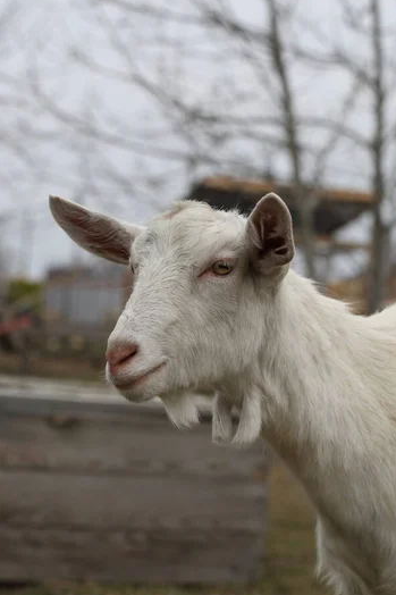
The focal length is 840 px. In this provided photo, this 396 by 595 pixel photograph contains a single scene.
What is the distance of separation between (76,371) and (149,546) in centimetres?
998

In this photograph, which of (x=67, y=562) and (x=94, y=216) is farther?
(x=67, y=562)

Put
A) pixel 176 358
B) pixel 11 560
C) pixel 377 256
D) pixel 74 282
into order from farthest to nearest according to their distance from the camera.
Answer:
1. pixel 74 282
2. pixel 377 256
3. pixel 11 560
4. pixel 176 358

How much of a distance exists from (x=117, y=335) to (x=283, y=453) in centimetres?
82

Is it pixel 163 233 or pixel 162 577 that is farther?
pixel 162 577

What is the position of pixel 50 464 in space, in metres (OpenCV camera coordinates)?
(-0.91, 1.04, 5.25)

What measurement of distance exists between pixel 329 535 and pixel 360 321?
0.79 m

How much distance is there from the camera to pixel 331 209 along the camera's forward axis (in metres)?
7.37

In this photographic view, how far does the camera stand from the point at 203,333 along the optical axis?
267 centimetres

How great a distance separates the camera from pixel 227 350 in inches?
107

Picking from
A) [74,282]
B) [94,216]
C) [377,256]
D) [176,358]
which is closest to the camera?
[176,358]

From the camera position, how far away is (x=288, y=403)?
9.27 ft

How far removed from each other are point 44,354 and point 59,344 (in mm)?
548

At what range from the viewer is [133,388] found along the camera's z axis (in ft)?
8.24

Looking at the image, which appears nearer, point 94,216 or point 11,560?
point 94,216

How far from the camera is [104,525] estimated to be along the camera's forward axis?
5291 millimetres

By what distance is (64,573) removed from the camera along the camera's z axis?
5.25m

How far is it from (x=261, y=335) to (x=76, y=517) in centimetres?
291

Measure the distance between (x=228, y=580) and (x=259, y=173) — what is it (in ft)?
10.1

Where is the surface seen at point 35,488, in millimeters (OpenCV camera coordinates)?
(-999, 1177, 5228)

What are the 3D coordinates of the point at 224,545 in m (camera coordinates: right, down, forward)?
(0.17, 1.60, 5.47)

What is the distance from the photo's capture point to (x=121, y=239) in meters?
3.18

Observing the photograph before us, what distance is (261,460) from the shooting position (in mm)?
5550
